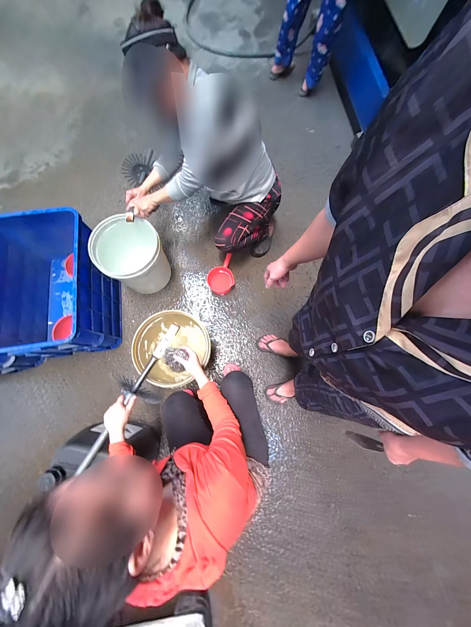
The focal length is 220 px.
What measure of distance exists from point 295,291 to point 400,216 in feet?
3.93

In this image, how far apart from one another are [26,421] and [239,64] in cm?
295.8

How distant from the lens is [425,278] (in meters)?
0.18

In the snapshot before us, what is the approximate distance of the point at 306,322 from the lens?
1.264 feet

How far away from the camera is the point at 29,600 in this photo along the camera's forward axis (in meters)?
0.25

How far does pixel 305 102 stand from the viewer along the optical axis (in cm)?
187.9

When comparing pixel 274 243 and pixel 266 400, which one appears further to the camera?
pixel 274 243

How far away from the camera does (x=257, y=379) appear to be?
1231 mm

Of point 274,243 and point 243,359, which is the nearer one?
point 243,359

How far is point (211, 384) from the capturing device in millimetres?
775

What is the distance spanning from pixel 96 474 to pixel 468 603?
1.86 meters

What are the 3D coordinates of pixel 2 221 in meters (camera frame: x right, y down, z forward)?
(-1.049, -0.416, 1.007)

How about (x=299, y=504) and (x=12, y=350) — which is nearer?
(x=12, y=350)

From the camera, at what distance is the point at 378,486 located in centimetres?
113.3

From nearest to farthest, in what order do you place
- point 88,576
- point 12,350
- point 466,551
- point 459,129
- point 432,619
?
point 459,129
point 88,576
point 12,350
point 432,619
point 466,551

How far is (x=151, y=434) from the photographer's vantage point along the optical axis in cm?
114.4

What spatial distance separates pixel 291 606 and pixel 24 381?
169.9 cm

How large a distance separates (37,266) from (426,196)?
1.66 meters

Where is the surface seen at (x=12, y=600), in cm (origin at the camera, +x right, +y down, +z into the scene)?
(-24.2, 31.2, 24.2)

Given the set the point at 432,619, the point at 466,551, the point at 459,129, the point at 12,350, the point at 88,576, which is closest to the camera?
the point at 459,129

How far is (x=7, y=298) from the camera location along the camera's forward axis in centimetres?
111.3

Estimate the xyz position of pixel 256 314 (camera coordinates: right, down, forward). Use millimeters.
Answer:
(126, 8, 1322)

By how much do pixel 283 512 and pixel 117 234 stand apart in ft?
5.14
